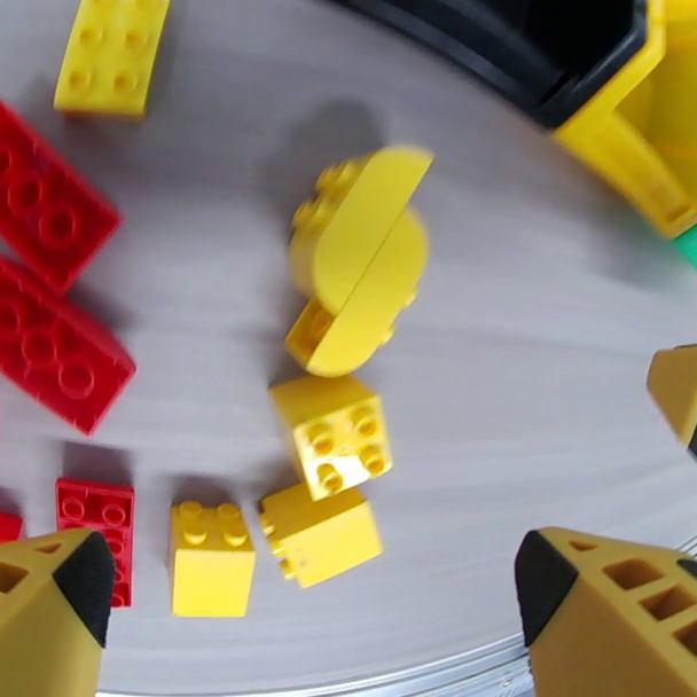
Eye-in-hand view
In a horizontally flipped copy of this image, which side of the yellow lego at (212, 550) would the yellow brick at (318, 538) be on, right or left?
left
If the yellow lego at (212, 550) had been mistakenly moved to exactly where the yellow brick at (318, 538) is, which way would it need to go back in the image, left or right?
left
